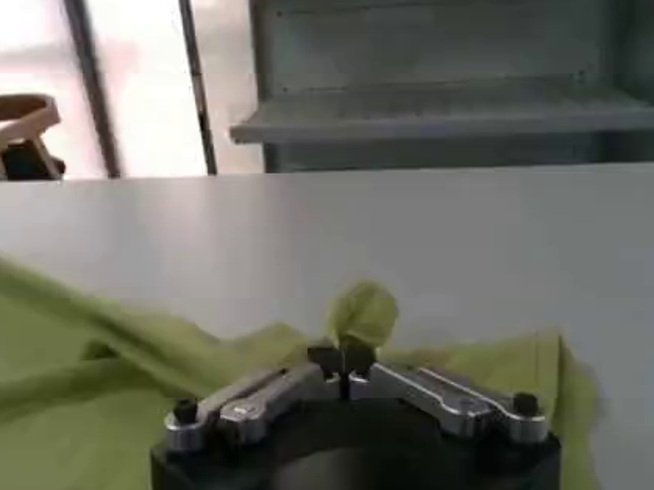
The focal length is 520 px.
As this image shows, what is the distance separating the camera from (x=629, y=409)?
239 millimetres

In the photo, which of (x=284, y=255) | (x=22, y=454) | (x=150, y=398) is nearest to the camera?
(x=22, y=454)

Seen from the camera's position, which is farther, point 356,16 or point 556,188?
point 356,16

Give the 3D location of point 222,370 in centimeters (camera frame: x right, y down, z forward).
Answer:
(-5.3, 6.3, 26.0)

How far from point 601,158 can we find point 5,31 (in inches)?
77.99

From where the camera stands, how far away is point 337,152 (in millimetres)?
1480

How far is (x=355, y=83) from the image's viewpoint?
4.666 feet

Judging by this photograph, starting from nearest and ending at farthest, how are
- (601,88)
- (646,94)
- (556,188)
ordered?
(556,188) → (646,94) → (601,88)

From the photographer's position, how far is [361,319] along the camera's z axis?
26.2cm

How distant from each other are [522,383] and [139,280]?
282mm

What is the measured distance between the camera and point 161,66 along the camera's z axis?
5.682 feet

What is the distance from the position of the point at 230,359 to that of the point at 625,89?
49.48 inches

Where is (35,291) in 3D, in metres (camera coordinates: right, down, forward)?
(-0.189, 0.030, 0.332)

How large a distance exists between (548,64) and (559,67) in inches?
1.14

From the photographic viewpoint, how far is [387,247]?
413 millimetres

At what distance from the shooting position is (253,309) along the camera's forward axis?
0.342 metres

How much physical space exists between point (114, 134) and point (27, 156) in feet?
1.172

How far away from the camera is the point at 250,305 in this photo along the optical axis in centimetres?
34.9

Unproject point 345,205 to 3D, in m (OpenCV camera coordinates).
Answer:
(0.018, -0.038, 0.503)

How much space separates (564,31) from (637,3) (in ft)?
0.562

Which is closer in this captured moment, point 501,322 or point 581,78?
point 501,322

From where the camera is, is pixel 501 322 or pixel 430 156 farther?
pixel 430 156

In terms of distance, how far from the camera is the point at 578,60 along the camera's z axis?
1317 mm
